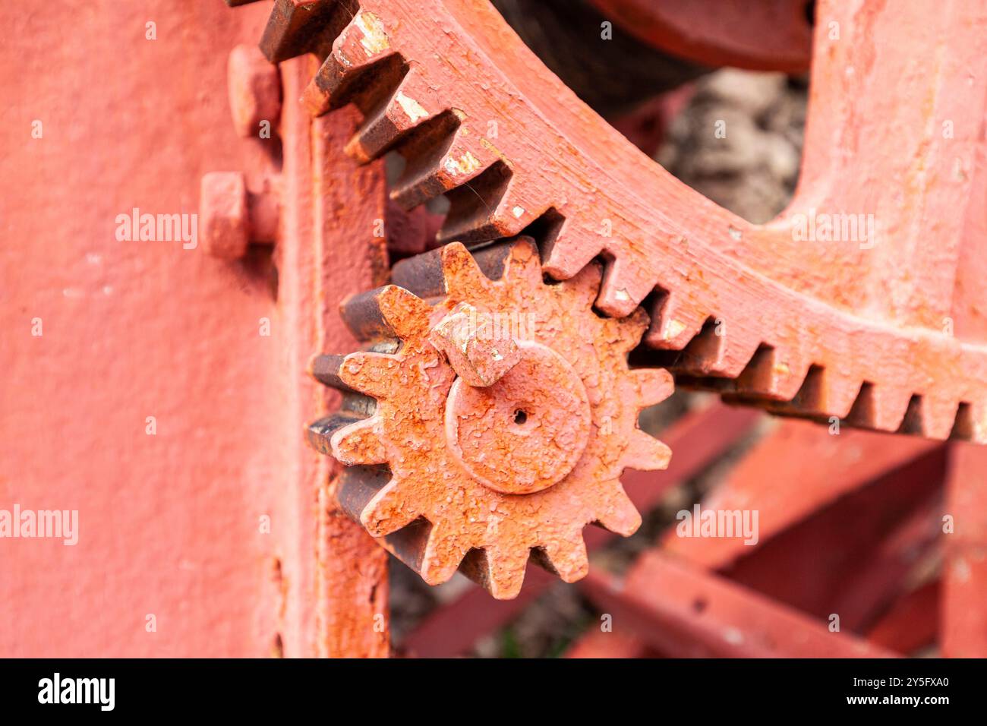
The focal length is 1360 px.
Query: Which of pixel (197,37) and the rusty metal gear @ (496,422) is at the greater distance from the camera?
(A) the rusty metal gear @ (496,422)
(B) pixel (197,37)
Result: (B) pixel (197,37)
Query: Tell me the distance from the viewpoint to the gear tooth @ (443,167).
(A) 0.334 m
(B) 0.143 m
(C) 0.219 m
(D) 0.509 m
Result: (D) 0.509 m
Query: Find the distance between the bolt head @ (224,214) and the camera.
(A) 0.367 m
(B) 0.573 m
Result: (B) 0.573 m
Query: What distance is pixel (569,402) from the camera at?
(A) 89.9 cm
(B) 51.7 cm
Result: (B) 51.7 cm
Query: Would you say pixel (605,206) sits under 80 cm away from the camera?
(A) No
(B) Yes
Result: (B) Yes
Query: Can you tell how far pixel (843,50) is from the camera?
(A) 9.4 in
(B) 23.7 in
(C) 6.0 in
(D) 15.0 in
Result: (B) 23.7 in
